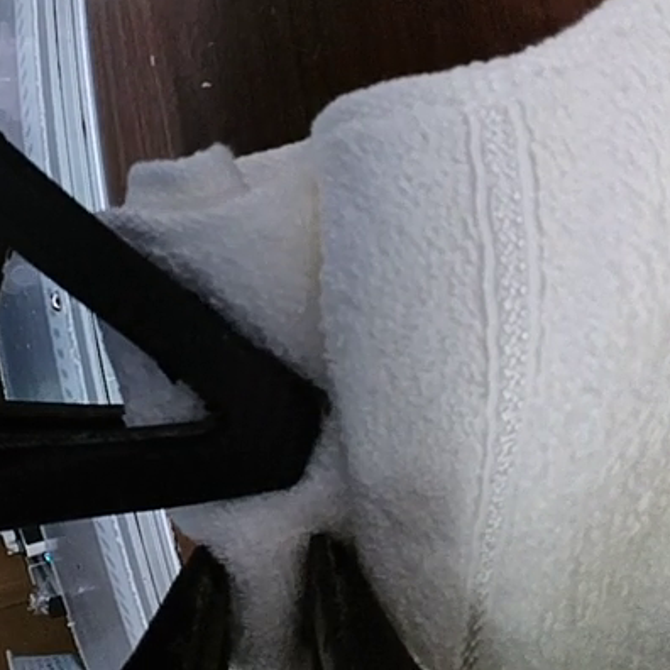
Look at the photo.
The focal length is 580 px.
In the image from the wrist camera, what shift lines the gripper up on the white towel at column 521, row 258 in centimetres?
2.6 centimetres right, 6.4 centimetres up
